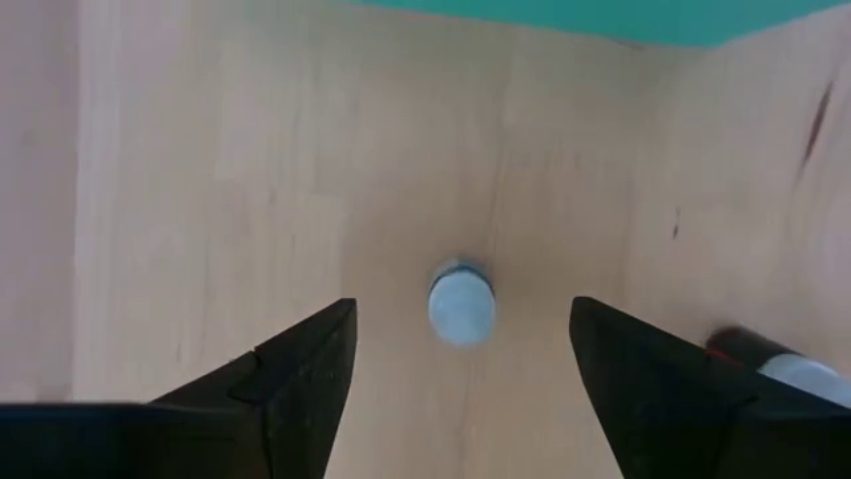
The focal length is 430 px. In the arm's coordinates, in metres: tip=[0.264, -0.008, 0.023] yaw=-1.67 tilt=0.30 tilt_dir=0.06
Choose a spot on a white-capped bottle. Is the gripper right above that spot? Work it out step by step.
White-capped bottle: pixel (463, 305)
Spot straight below the gripper: (469, 317)
Offset right in the picture ≈ -0.001 m
Offset up in the picture ≈ 0.003 m
Picture right, in the arm's axes = (cos(yaw), sin(yaw)) = (cos(-1.67), sin(-1.67)) = (-0.099, -0.995)
Picture up, in the arm's axes = (-sin(yaw), cos(yaw)) = (0.995, -0.099)
Move = offset right × picture right + offset up × picture up = -0.001 × (-0.099, -0.995) + 0.003 × (0.995, -0.099) = (0.003, 0.001) m
Goal = tip + move = (0.264, -0.008) + (0.003, 0.001) = (0.267, -0.007) m
Distance to move = √(0.003² + 0.001²) = 0.003 m
Lined up (within 0.02 m)? 0.003 < 0.02, so yes
